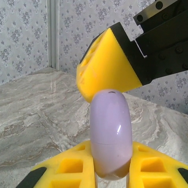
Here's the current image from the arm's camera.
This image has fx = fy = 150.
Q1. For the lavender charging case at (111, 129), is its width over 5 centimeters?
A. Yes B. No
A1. B

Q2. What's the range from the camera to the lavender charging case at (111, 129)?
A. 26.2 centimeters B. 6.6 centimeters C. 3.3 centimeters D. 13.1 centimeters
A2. B

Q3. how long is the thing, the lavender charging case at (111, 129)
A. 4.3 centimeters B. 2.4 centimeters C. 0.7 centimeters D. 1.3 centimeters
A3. A

